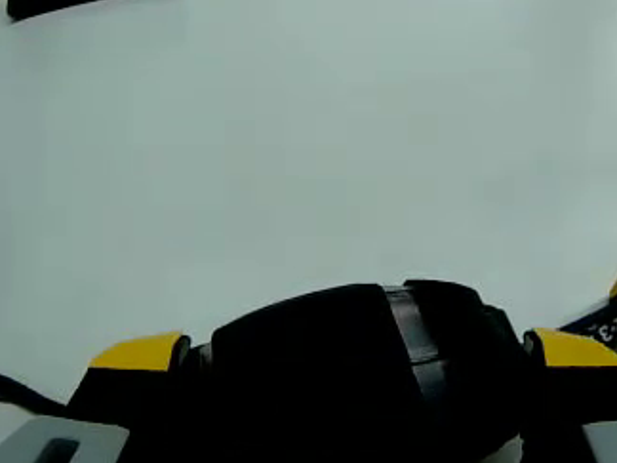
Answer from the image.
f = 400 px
What's the camera depth reading for pixel x=381, y=21 (mm)?
approx. 319 mm
What's the camera depth reading for pixel x=157, y=88 (mm)?
approx. 251 mm
What's the camera depth reading for pixel x=315, y=210 (mm)?
approx. 194 mm
What's the camera depth reading for pixel x=614, y=315 (mm)?
approx. 145 mm
What's the camera depth reading for pixel x=134, y=94 (mm)?
approx. 248 mm
What's the camera depth reading for pixel x=84, y=313 (mm)?
approx. 157 mm
what depth is pixel x=534, y=220 at
Measure in mm.
approx. 189 mm
Work out how far pixel x=157, y=88 is from pixel x=614, y=315. Measure in mm.
approx. 300 mm
